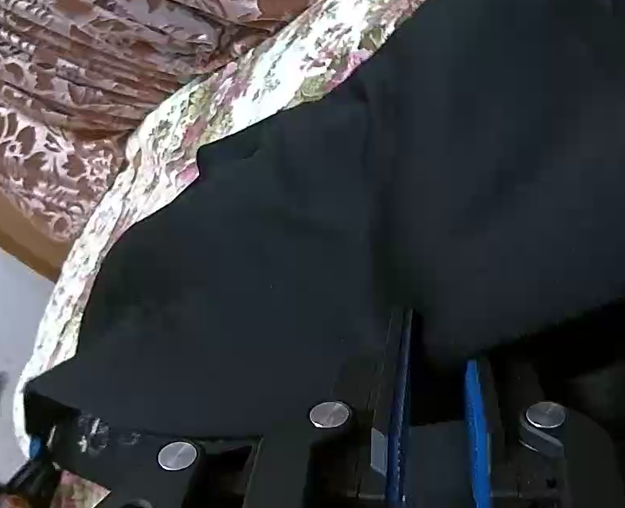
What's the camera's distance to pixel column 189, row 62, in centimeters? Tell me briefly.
Around 68.5 cm.
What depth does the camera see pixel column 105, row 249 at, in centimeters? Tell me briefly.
Maybe 70.7 cm.
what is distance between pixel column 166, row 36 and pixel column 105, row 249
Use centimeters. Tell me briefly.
Roughly 32.1 cm.
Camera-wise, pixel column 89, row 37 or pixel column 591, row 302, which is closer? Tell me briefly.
Pixel column 591, row 302 is the nearer one.
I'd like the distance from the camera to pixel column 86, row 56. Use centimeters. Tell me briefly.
That's 67.8 cm.
